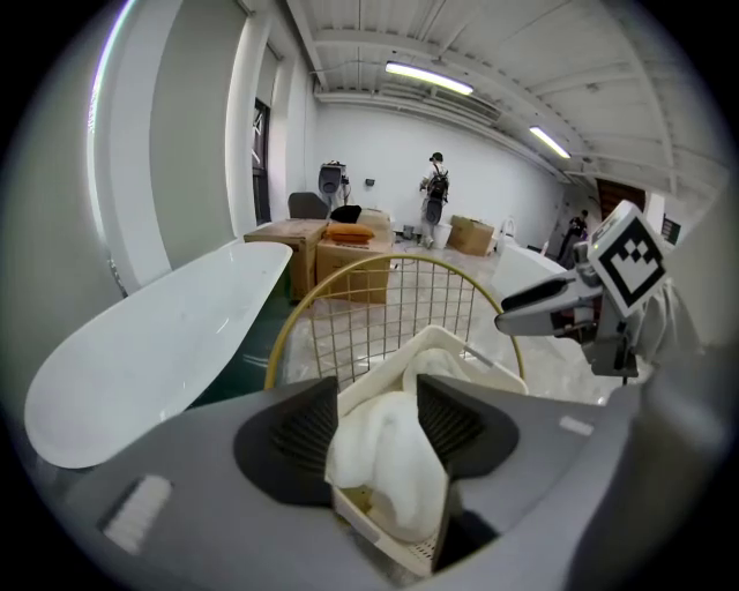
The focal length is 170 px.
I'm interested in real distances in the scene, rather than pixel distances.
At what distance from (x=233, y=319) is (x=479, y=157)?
4534 millimetres

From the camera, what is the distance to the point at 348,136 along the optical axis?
245.7cm

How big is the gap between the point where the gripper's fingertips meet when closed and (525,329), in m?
0.15

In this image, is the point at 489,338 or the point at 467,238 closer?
the point at 489,338

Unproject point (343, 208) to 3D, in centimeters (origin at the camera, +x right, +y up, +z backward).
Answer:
(-26.7, 79.4, -151.9)

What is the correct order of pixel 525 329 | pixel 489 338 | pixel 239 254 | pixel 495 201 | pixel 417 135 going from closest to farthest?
pixel 525 329, pixel 239 254, pixel 489 338, pixel 417 135, pixel 495 201

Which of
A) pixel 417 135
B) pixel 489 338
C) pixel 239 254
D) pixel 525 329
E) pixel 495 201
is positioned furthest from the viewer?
pixel 495 201

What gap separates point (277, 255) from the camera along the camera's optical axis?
2.913 feet

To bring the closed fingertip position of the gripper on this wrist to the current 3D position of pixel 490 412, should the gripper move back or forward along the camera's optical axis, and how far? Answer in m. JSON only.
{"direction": "back", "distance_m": 0.061}

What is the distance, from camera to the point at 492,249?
11.229 ft

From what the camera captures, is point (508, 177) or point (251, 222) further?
point (508, 177)

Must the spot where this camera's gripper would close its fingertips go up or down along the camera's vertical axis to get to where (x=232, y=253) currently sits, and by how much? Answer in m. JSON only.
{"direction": "up", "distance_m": 0.292}

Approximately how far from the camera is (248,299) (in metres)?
0.94

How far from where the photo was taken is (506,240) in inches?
132.49

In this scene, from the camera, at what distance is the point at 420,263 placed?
2278 millimetres

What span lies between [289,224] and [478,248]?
3241 mm

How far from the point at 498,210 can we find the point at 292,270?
4394mm

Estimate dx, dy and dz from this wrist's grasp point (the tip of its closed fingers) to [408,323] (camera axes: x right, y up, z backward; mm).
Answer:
(262, -178, -1158)

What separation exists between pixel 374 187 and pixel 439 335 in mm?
3369

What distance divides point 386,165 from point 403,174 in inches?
14.51

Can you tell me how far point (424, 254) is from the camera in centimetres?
266.0

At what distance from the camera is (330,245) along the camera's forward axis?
46.50 inches

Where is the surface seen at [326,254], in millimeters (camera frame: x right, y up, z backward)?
(-324, 273, -1191)

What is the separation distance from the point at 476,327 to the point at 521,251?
1151mm

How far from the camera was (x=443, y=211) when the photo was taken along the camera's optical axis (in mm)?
3280

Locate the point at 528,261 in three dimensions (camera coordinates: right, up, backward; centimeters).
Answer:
(163.8, 33.1, -144.1)

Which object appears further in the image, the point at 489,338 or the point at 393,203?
the point at 393,203
